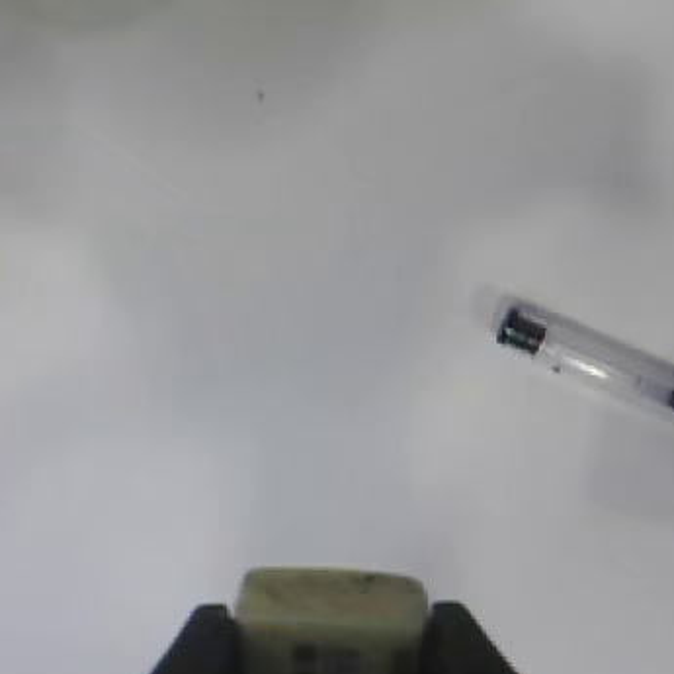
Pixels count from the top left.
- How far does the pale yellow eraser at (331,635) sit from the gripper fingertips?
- 17 millimeters
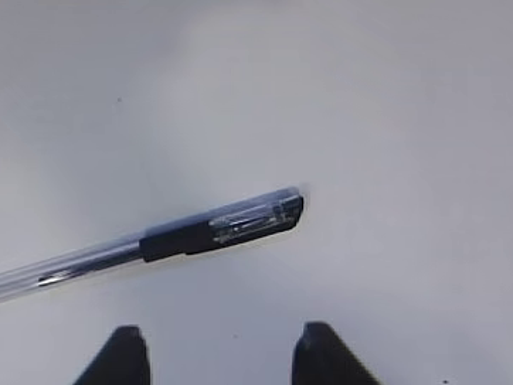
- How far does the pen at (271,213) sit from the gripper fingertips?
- 158 millimeters
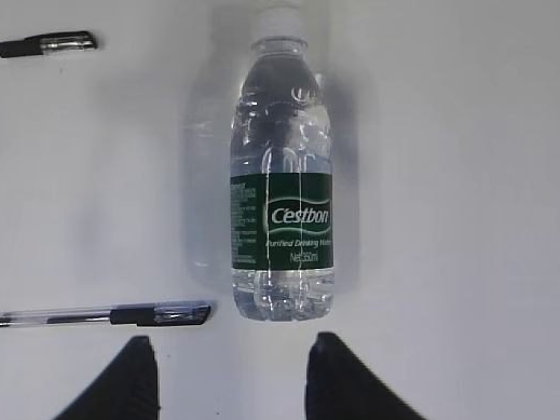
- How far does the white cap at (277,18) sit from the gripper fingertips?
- 233 millimeters
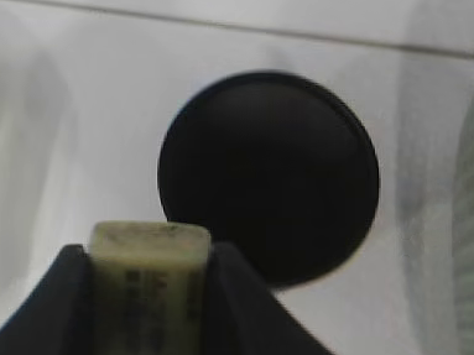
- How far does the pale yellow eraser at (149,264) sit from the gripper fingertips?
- 16 millimeters
